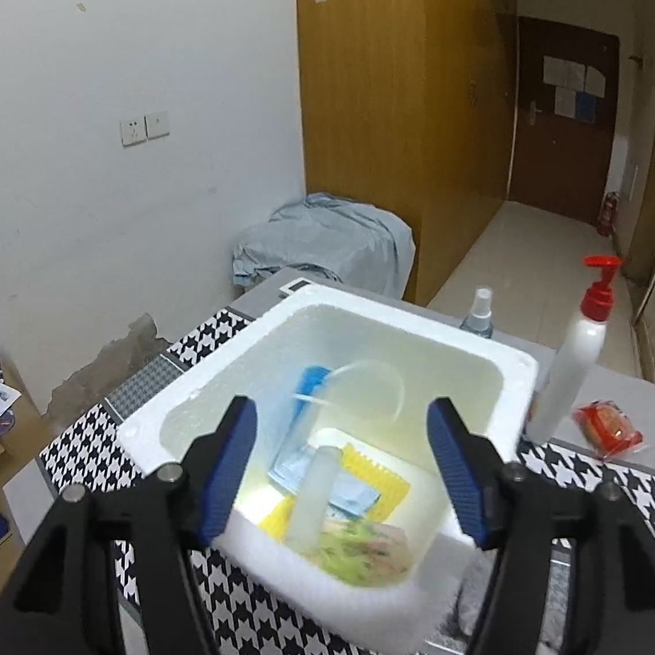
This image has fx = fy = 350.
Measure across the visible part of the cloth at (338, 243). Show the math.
Physical span ≈ 70.7 cm
Edges: (240, 236), (415, 250)
Apparent span = √((415 - 240)² + (250 - 236)²) = 176 px
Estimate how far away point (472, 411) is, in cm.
20.3
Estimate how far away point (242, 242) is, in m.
1.321
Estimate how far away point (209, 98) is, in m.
0.994
